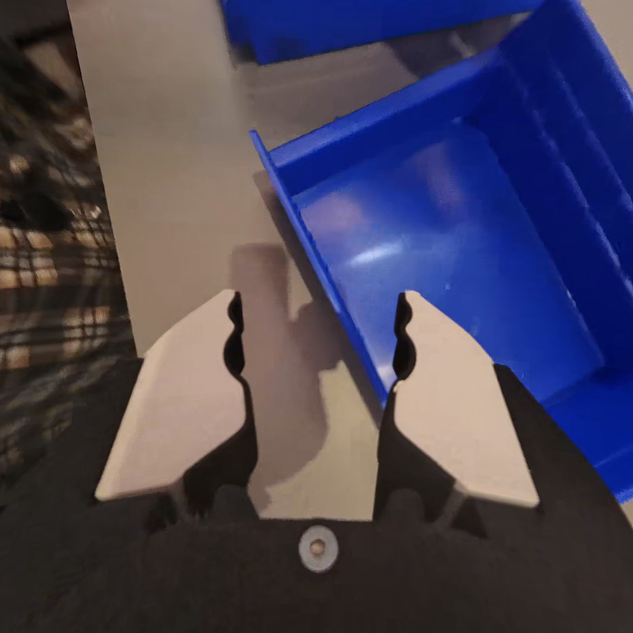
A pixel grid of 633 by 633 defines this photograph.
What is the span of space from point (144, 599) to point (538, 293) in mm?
334

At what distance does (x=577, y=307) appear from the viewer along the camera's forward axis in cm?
28.8

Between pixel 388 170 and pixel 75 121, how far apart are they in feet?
1.112

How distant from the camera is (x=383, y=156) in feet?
0.970

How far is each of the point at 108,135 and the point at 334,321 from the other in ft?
0.850

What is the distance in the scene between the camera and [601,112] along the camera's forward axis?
0.688ft

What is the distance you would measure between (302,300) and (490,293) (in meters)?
0.164

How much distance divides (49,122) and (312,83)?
263 mm

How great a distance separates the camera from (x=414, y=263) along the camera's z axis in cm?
29.1

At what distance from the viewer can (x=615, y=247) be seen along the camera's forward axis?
237mm

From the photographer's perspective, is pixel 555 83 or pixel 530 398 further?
pixel 555 83

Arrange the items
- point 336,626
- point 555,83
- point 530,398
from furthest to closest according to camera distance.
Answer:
point 555,83, point 530,398, point 336,626

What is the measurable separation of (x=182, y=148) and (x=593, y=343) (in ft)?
1.308

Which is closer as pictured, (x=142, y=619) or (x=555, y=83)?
(x=142, y=619)

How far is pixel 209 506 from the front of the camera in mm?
69

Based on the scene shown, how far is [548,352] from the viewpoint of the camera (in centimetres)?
28.7

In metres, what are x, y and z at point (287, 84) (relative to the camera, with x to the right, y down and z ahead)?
(-0.025, -0.209, 0.302)

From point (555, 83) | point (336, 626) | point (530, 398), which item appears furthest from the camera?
point (555, 83)

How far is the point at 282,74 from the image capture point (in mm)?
303

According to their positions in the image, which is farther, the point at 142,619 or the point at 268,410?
the point at 268,410

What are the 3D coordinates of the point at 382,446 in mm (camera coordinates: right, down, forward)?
(15, 29, 76)

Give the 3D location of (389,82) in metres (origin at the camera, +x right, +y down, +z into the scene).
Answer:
(0.067, -0.213, 0.303)

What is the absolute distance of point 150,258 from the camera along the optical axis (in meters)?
0.294
